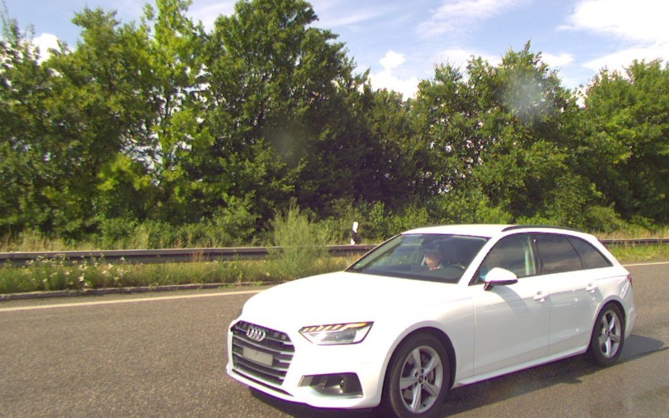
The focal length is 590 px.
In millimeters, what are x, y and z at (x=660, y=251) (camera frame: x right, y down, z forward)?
(13271, 1669, 23791)

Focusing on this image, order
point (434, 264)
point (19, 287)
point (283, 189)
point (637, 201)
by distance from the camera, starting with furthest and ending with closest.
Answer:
1. point (637, 201)
2. point (283, 189)
3. point (19, 287)
4. point (434, 264)

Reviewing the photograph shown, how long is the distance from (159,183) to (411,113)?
536 inches

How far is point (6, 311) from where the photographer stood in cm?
917

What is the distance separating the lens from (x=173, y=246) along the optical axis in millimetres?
15872

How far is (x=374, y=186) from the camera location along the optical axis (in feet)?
73.8

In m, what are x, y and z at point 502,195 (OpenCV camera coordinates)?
(7.41, -0.57, 25.97)

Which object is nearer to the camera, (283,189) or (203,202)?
(283,189)

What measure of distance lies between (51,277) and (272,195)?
7864 millimetres

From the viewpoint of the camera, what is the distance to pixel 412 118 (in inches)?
996

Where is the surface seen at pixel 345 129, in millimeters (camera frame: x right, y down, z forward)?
(389, -2611, 20371)

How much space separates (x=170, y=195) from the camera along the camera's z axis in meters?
17.6

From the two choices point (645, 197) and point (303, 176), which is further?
point (645, 197)

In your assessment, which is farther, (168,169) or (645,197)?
(645,197)

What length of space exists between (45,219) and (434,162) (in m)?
14.7

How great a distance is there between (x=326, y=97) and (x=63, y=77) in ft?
24.8

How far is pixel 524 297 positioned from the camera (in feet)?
16.6

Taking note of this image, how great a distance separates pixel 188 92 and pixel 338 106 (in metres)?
5.05

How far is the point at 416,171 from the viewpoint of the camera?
2350cm

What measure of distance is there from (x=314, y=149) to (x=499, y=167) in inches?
337

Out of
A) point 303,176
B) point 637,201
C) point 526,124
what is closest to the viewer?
point 303,176

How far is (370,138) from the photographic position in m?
23.5

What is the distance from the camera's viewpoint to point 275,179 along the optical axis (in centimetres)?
1819
